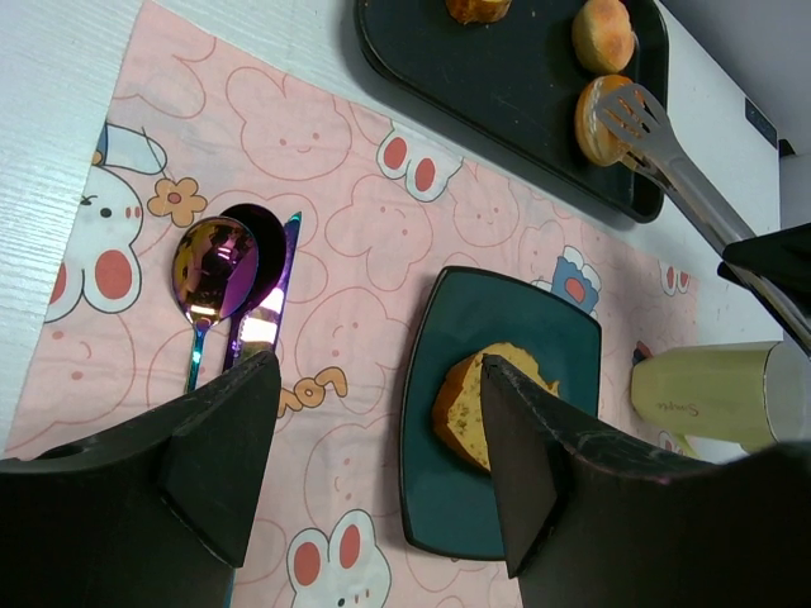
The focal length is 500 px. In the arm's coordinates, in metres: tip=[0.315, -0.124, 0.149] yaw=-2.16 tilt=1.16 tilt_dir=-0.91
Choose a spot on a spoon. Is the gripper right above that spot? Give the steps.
Spoon: at (216, 262)
Where the gripper would land: (235, 376)
Gap right in the image ≈ -0.022 m
Gap up in the image ≈ 0.049 m
Image right, in the arm's axes = (cos(yaw), sin(yaw)) = (cos(-2.16), sin(-2.16)) = (-0.556, -0.831)
Image up, in the arm's axes = (-sin(yaw), cos(yaw)) = (0.831, -0.556)
Move = gap right × image right + gap up × image up = -0.022 × (-0.556, -0.831) + 0.049 × (0.831, -0.556) = (0.053, -0.009) m
New position = tip + move = (0.315, -0.124) + (0.053, -0.009) = (0.368, -0.133) m
Length of the move = √(0.053² + (-0.009)²) = 0.054 m
Lined up (within 0.02 m)? 0.054 ≥ 0.02, so no
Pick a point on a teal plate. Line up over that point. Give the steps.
Teal plate: at (477, 309)
Where the gripper would land: (235, 376)
Gap right in the image ≈ 0.149 m
Gap up in the image ≈ 0.047 m
Image right, in the arm's axes = (cos(yaw), sin(yaw)) = (cos(-2.16), sin(-2.16)) = (-0.556, -0.831)
Image up, in the arm's axes = (-sin(yaw), cos(yaw)) = (0.831, -0.556)
Move = gap right × image right + gap up × image up = 0.149 × (-0.556, -0.831) + 0.047 × (0.831, -0.556) = (-0.044, -0.150) m
New position = tip + move = (0.315, -0.124) + (-0.044, -0.150) = (0.271, -0.274) m
Length of the move = √((-0.044)² + (-0.150)²) = 0.156 m
Already lined up (within 0.02 m)? 0.156 ≥ 0.02, so no
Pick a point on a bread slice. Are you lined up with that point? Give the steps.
Bread slice: at (458, 405)
Where the gripper would land: (235, 376)
Gap right in the image ≈ 0.120 m
Gap up in the image ≈ -0.015 m
Image right, in the arm's axes = (cos(yaw), sin(yaw)) = (cos(-2.16), sin(-2.16)) = (-0.556, -0.831)
Image up, in the arm's axes = (-sin(yaw), cos(yaw)) = (0.831, -0.556)
Move = gap right × image right + gap up × image up = 0.120 × (-0.556, -0.831) + (-0.015) × (0.831, -0.556) = (-0.079, -0.091) m
New position = tip + move = (0.315, -0.124) + (-0.079, -0.091) = (0.236, -0.215) m
Length of the move = √((-0.079)² + (-0.091)²) = 0.121 m
Lined up (within 0.02 m)? 0.121 ≥ 0.02, so no
